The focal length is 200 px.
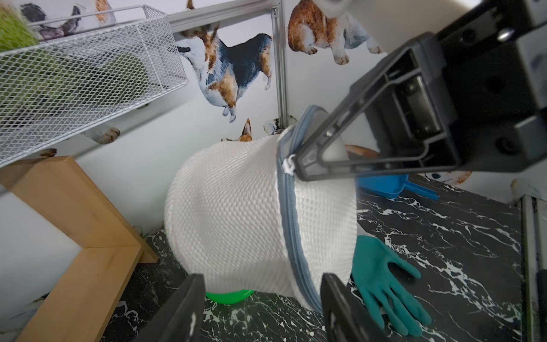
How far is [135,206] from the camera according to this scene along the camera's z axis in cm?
50.8

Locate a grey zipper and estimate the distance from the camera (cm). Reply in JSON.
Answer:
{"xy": [289, 212], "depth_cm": 12.4}

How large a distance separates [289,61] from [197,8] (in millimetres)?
360

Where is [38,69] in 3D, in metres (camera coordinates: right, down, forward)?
(-0.282, -0.114, 0.227)

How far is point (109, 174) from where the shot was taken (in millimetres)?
438

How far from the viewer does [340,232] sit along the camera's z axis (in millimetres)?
163

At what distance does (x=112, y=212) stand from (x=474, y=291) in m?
0.69

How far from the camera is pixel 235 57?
0.60 m

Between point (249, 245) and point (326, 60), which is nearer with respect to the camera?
point (249, 245)

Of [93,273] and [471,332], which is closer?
[471,332]

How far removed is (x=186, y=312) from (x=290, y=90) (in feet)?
2.69

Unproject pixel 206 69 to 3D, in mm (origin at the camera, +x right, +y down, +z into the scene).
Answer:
(-184, -262, 545)

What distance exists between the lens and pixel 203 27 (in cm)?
50.0

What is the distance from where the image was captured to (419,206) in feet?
1.76

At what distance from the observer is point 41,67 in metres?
0.23

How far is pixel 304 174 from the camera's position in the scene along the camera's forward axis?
0.12 m

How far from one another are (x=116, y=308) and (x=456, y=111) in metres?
0.61

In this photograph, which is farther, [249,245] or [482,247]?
[482,247]
